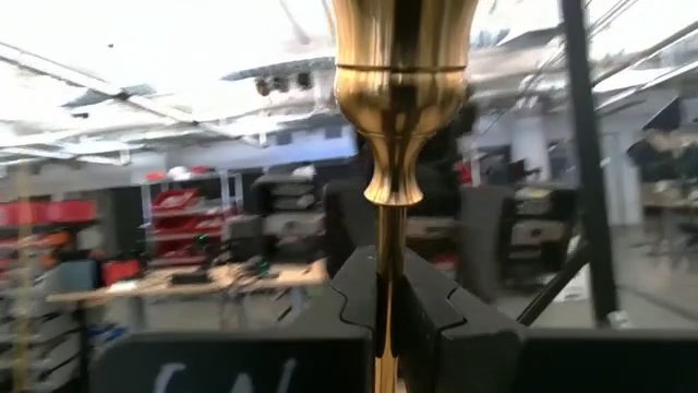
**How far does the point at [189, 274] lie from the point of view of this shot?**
6.9 ft.

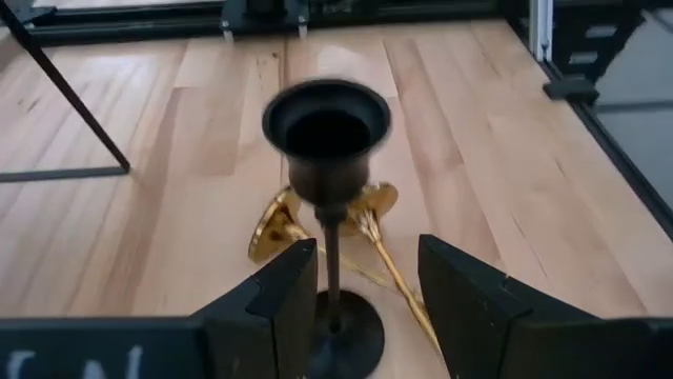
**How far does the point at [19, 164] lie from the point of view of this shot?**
1.1 ft.

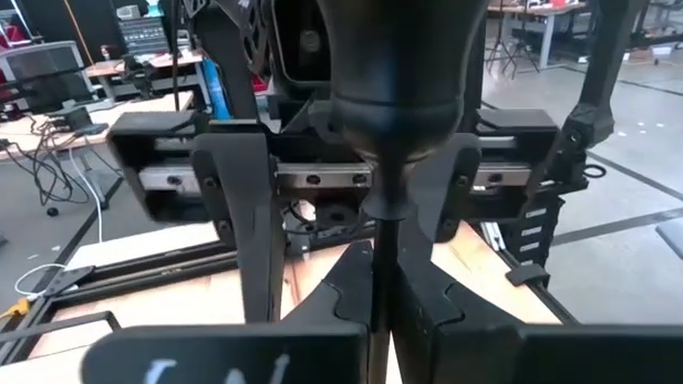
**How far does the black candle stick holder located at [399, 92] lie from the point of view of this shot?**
0.2 ft.

